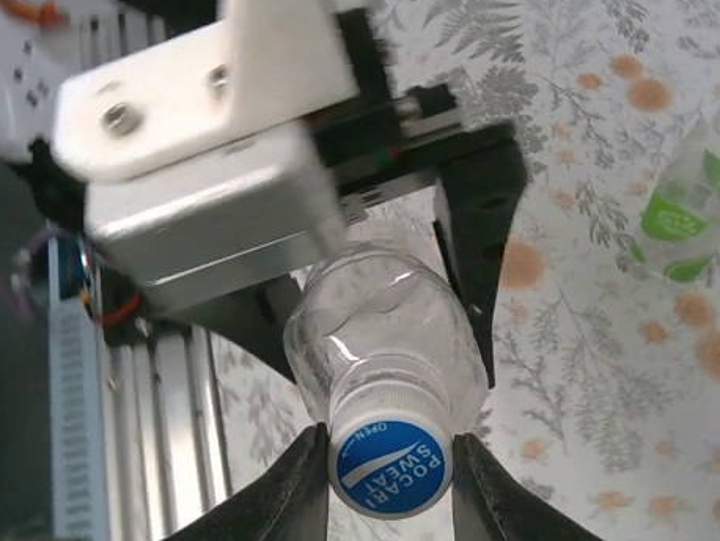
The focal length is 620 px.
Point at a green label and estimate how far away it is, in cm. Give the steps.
Position in the image: (668, 220)
Edges: (647, 210), (691, 237)
Size in pixels = sqrt((691 - 647)**2 + (237 - 210)**2) = 52 px
Real size ~ 3.5 cm
Depth = focal length * real size / size in pixels = 620 * 3.5 / 52 = 41.7 cm
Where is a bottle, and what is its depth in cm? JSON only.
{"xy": [703, 194], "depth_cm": 38.7}
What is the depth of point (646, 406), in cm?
45.0
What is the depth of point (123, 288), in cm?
51.8
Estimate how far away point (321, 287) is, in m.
0.191
